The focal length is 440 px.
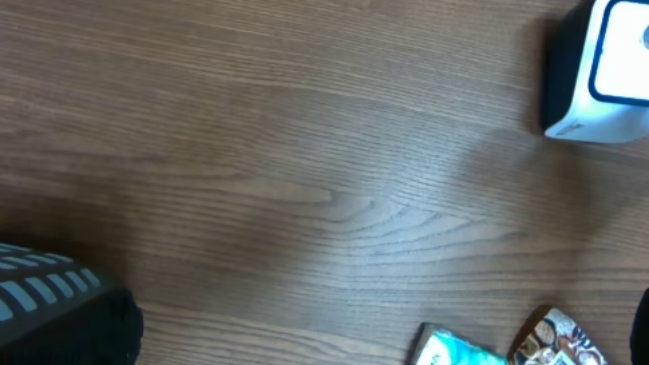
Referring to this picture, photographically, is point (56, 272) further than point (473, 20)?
No

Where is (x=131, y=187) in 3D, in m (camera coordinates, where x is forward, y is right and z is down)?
(0.389, -0.164, 0.004)

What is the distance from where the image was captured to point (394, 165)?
39.4 cm

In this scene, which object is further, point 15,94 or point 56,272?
point 15,94

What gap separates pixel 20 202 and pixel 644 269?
0.566m

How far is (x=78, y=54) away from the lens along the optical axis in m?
0.393

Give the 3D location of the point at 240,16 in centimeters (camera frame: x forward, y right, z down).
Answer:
(39.7, -7.6, -15.2)

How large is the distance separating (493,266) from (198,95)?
308 millimetres

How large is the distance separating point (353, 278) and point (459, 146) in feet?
0.509

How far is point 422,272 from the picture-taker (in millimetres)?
390

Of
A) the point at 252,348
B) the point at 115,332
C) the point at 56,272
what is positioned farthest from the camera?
the point at 252,348

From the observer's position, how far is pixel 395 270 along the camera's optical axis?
1.278 feet

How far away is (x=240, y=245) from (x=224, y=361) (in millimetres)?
99

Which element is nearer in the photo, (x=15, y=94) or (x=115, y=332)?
(x=115, y=332)

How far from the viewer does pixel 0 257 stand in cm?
30.1

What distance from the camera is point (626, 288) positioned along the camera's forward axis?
391mm

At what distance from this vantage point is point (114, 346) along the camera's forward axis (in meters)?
0.092

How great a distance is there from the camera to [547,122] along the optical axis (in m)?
0.388

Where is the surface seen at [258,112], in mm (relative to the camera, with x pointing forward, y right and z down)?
(394, -58, -63)

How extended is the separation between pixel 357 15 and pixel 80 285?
312 mm

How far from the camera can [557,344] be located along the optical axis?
36.7cm

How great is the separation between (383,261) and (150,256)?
0.201 metres

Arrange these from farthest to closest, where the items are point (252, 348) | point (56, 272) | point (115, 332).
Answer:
point (252, 348) > point (56, 272) > point (115, 332)
